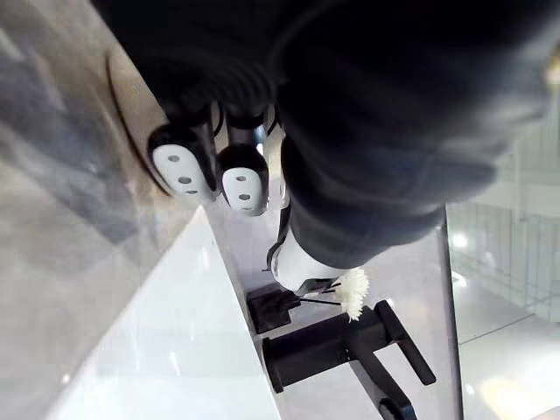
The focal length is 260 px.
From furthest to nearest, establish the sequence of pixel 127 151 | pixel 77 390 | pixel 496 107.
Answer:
pixel 77 390
pixel 127 151
pixel 496 107

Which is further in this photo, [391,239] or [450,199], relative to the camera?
[391,239]

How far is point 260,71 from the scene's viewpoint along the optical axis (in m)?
0.07

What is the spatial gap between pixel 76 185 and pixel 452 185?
122 millimetres

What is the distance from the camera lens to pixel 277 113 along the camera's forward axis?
0.276ft

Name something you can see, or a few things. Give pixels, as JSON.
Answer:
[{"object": "black tap", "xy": [350, 346]}, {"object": "white fluffy tuft", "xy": [354, 293]}, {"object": "small black block", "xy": [276, 306]}]

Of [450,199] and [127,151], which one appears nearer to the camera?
[450,199]

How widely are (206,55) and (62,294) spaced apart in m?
0.06

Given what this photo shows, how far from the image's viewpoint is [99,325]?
7.4cm

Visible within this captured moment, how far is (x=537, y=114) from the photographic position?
5.2 centimetres

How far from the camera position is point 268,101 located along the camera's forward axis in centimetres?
8.0

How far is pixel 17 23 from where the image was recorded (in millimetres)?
74

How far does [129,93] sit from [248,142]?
0.05m

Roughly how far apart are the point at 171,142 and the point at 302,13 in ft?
0.20

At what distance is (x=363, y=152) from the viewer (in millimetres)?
62

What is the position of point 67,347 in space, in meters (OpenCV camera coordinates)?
(-0.054, 0.032, 0.068)

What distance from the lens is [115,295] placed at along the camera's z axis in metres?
0.08

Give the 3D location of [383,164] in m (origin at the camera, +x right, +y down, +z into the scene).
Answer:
(0.023, -0.013, 0.064)
